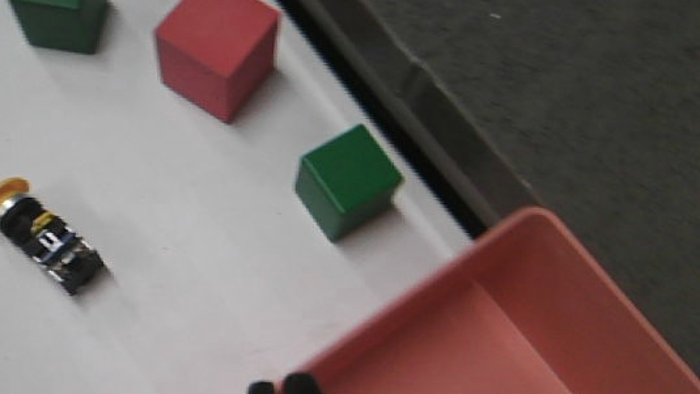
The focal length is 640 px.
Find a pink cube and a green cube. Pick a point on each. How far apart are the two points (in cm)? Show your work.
Pink cube: pixel (216, 38), depth ≈ 41.2 cm
Green cube: pixel (350, 181), depth ≈ 39.9 cm
Offset across the image ≈ 12.4 cm
Depth offset = 41.2 - 39.9 = 1.3 cm
Total distance = sqrt(offset across the image^2 + depth offset^2) = sqrt(12.4^2 + 1.3^2) = 12.5 cm
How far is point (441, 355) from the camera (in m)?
0.41
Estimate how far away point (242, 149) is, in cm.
45.6
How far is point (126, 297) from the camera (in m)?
0.42
